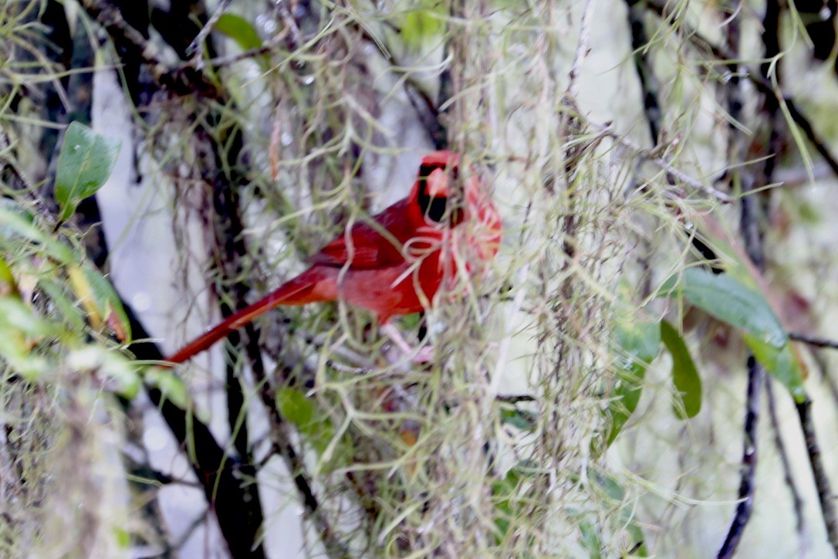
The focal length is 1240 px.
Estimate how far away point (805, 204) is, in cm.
88.4
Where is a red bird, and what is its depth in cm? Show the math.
Location: (386, 256)
Endpoints: (172, 362), (491, 201)
Size in pixels = sqrt((491 - 172)^2 + (362 - 201)^2) = 357 px
Actual size: about 19.9 cm
Depth = focal length * actual size / size in pixels = 1240 * 19.9 / 357 = 69.1 cm
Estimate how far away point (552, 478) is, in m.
0.568
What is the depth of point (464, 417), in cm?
55.8
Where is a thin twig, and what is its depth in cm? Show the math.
Location: (787, 467)
Endpoints: (765, 378), (805, 547)
Size in pixels = sqrt((805 - 765)^2 + (547 - 378)^2) = 174 px
Actual size: about 11.4 cm
Depth = focal length * actual size / size in pixels = 1240 * 11.4 / 174 = 81.2 cm
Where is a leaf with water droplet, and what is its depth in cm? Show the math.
Location: (728, 302)
Endpoints: (671, 276), (787, 335)
Size in pixels = sqrt((787 - 671)^2 + (335 - 276)^2) = 130 px
Actual size: about 7.0 cm
Depth = focal length * actual size / size in pixels = 1240 * 7.0 / 130 = 66.8 cm
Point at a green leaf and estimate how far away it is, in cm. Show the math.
Location: (631, 365)
Endpoints: (609, 444), (641, 320)
Size in pixels = sqrt((641 - 609)^2 + (444 - 320)^2) = 128 px
Actual size: about 6.4 cm
Depth = focal length * actual size / size in pixels = 1240 * 6.4 / 128 = 62.0 cm
